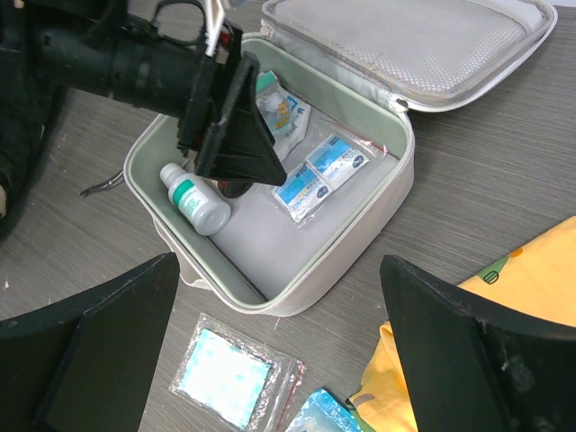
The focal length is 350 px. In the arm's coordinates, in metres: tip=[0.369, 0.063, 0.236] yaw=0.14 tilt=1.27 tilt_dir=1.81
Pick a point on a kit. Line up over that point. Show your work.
Kit: at (366, 62)
Going straight down, the gripper lands at: (347, 317)
Offset right in the image ≈ 0.045 m
Offset up in the image ≈ 0.211 m
Image right, in the arm's axes = (cos(yaw), sin(yaw)) = (cos(0.14), sin(0.14)) = (0.990, 0.140)
Image up, in the arm's axes = (-sin(yaw), cos(yaw)) = (-0.140, 0.990)
Move = offset right * image right + offset up * image up = 0.045 * (0.990, 0.140) + 0.211 * (-0.140, 0.990) = (0.015, 0.215) m
New position = tip + move = (0.369, 0.063) + (0.015, 0.215) = (0.384, 0.278) m
Length of the move = sqrt(0.015^2 + 0.215^2) = 0.216 m
Lined up to begin with (within 0.02 m)? 0.216 >= 0.02, so no
